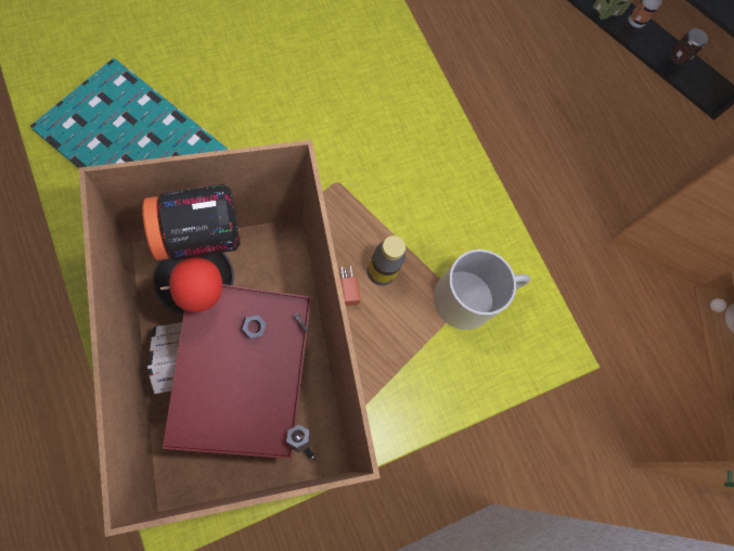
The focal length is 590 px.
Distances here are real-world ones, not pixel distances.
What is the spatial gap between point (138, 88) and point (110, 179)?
1.034 ft

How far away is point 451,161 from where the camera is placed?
959 mm

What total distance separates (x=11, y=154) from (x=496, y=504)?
1719 millimetres

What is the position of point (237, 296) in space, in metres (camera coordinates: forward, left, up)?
(0.721, 0.158, -0.026)

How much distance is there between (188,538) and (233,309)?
29.7 centimetres

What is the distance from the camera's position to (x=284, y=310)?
735 millimetres

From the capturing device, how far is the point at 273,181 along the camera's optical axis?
755mm

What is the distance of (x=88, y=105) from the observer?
2.925 feet

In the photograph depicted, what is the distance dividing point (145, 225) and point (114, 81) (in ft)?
1.353

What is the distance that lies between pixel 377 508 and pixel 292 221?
0.991 metres

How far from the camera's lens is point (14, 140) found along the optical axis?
68.89 inches

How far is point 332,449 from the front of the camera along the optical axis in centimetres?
79.2

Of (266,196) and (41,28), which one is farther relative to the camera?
(41,28)

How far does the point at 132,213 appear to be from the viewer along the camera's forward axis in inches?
29.72

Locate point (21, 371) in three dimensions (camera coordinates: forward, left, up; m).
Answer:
(1.554, 0.927, -0.257)

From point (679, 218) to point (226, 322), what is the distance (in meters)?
1.409

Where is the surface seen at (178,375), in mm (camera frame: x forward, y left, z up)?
(689, 222, -118)

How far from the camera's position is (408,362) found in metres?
0.847

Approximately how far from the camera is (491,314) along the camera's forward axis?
788 mm
